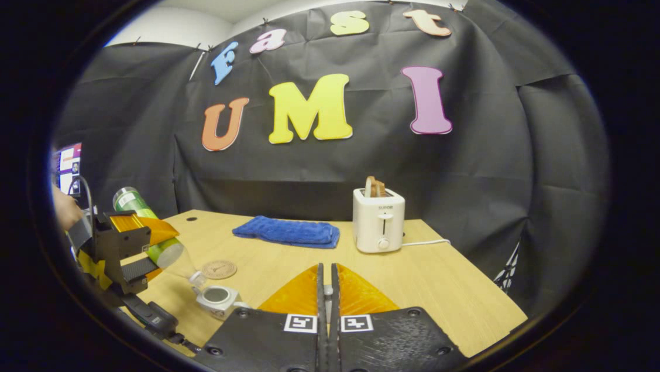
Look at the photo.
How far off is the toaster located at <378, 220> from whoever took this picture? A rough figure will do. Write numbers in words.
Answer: forty-two centimetres
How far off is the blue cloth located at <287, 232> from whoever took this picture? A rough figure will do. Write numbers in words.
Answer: fifty-seven centimetres
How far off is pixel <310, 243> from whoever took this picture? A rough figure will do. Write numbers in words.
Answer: fifty centimetres
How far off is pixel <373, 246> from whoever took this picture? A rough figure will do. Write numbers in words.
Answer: forty-three centimetres
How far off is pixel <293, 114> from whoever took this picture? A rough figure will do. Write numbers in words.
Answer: sixty-nine centimetres
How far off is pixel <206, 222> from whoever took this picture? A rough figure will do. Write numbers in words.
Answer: sixty-nine centimetres
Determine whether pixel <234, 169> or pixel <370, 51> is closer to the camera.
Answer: pixel <370, 51>
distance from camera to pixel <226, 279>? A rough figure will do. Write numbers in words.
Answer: thirty-two centimetres
